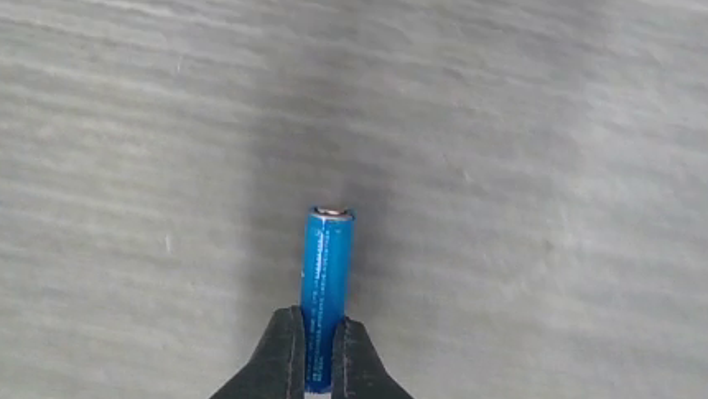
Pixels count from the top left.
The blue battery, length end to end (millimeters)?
39 mm
